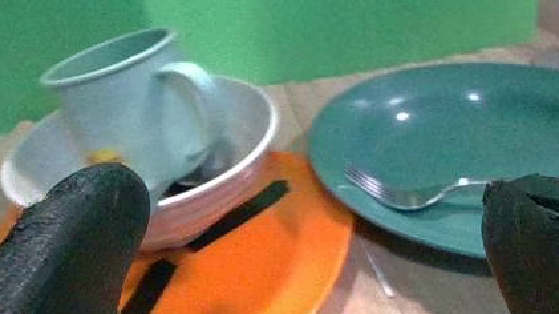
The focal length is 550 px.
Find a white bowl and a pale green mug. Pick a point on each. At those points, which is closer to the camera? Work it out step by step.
White bowl: pixel (47, 155), depth: about 33.0 cm
Pale green mug: pixel (141, 108), depth: about 29.8 cm
Depths: 29.8 < 33.0
Closer: pale green mug
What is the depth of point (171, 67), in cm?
29.6
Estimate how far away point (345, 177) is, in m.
0.340
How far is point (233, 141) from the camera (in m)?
0.350
